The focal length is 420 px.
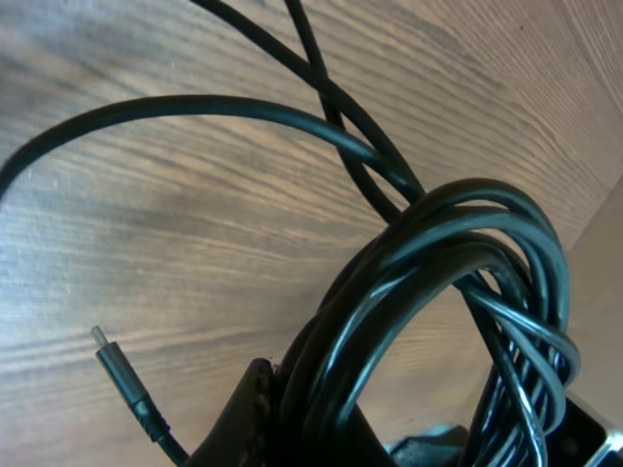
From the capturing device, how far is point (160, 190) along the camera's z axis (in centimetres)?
25.3

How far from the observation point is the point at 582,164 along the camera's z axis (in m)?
0.611

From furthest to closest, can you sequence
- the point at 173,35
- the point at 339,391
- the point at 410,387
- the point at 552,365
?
the point at 410,387 → the point at 173,35 → the point at 552,365 → the point at 339,391

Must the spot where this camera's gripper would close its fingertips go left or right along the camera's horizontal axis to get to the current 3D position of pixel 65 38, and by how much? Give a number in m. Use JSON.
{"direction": "left", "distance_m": 0.109}

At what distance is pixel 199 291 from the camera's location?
1.017ft

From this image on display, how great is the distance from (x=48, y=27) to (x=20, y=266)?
0.125 m

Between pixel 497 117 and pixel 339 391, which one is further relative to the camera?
pixel 497 117

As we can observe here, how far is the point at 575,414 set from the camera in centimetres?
24.1

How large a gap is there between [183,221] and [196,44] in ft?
0.353

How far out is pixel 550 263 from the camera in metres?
0.108

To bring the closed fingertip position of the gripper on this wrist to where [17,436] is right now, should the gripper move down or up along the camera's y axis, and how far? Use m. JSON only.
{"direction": "down", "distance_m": 0.104}

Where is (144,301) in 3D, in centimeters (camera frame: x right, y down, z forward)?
(-11.4, 4.7, 28.6)

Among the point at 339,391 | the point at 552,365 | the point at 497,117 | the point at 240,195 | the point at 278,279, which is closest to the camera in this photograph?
the point at 339,391

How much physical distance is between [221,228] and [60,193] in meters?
0.104

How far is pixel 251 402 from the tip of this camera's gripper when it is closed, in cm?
2.5

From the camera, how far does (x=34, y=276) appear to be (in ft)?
0.766

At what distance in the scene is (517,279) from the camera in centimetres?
10.8

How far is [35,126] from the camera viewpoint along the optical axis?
0.198 metres

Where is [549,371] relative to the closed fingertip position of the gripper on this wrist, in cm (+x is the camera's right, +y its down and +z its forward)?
(6.9, 0.4, 2.2)

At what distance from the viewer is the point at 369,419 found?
24.67 inches

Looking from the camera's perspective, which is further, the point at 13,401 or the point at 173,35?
the point at 13,401

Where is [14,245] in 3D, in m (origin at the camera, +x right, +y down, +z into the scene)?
(-0.158, 0.007, 0.219)

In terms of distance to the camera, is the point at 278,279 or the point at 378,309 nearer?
the point at 378,309

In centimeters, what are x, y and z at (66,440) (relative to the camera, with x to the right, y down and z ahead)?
(-18.2, 15.4, 30.6)

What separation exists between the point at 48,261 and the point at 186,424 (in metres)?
0.218

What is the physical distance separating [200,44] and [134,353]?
0.216 m

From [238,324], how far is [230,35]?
22.4cm
